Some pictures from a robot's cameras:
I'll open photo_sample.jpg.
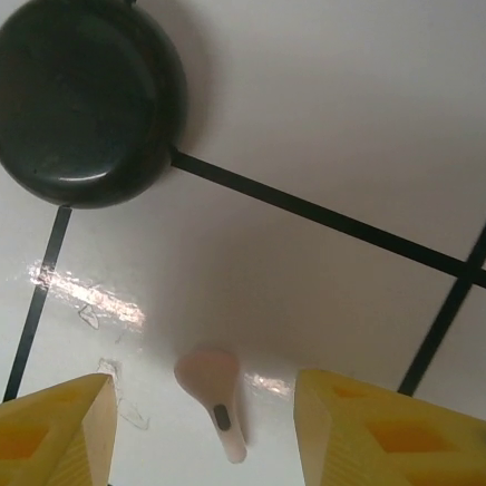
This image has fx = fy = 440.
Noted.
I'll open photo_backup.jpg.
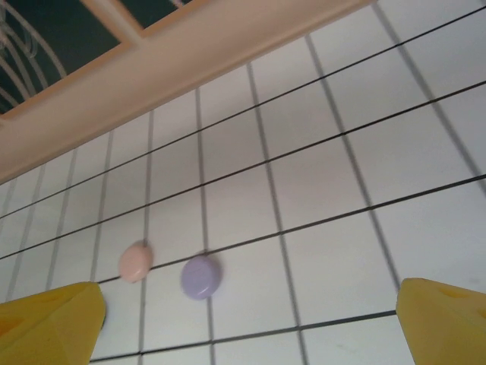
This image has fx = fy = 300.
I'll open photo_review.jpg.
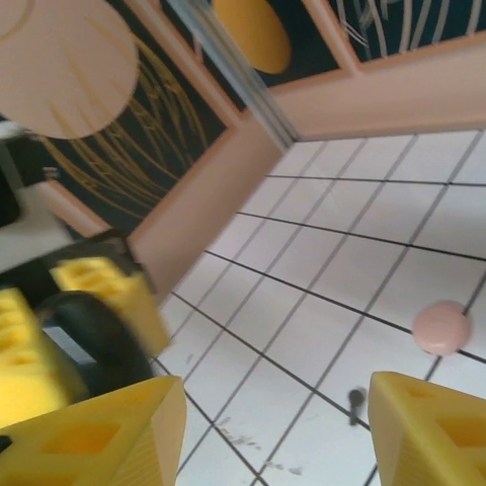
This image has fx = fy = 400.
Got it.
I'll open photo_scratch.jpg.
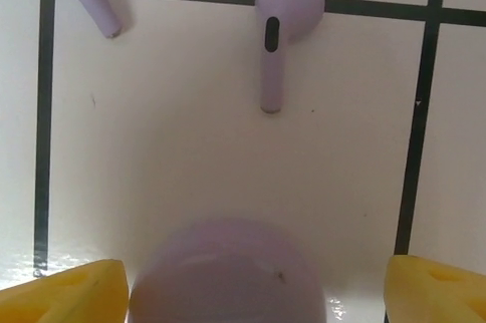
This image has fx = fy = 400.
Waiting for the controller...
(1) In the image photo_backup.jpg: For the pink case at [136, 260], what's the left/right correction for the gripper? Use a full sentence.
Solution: Laterally, the pink case at [136, 260] lies away from the gripper tips by 0.145 m to the left.
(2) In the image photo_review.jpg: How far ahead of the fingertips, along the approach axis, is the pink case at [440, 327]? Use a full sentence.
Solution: Depth-wise, along the approach, the pink case at [440, 327] lies in front of the fingers by 0.224 m.
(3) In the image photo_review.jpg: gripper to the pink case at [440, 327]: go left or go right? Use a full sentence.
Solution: To grasp the pink case at [440, 327], the jaws have to slide right.
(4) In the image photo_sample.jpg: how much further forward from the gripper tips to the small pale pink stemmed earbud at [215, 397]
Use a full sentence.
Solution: The forward distance from the fingertips along the gripper's pointing direction to the small pale pink stemmed earbud at [215, 397] is 0.013 m.
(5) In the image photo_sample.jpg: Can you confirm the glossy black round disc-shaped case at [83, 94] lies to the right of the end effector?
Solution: No
